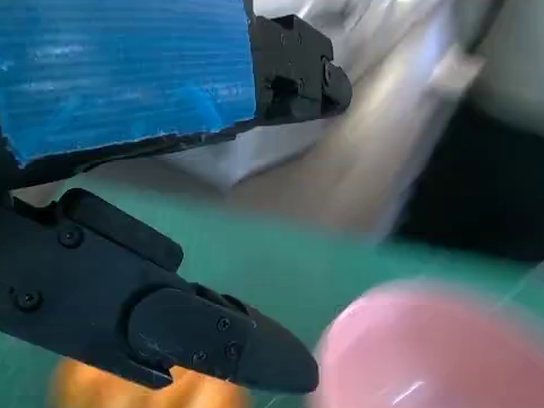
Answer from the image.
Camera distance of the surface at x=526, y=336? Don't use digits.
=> thirty-two centimetres
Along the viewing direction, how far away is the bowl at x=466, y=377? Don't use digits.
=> thirty-three centimetres
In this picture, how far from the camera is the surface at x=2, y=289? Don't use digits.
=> seven centimetres
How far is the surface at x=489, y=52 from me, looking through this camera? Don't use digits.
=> sixty-five centimetres
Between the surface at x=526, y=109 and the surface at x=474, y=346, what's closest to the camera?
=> the surface at x=474, y=346
